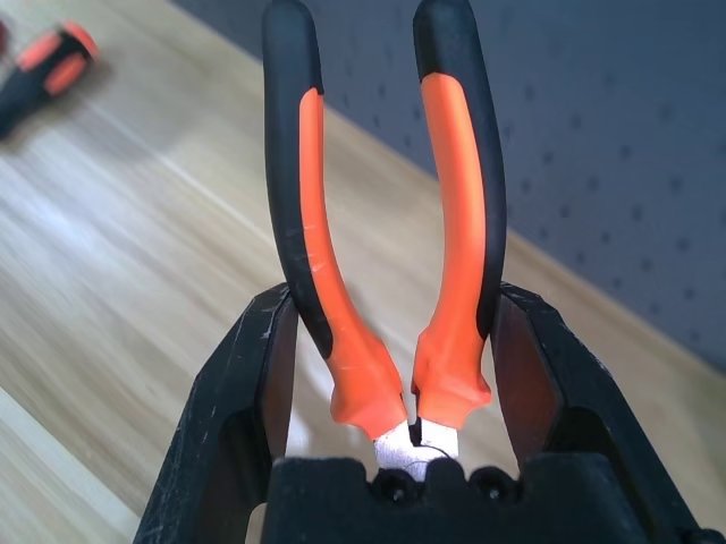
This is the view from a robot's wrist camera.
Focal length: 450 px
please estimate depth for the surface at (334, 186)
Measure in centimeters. 27.4
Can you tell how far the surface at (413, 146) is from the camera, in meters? 0.272
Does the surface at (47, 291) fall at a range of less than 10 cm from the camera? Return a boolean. false
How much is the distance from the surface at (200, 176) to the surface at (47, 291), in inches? 4.0
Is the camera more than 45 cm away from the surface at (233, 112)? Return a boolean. false
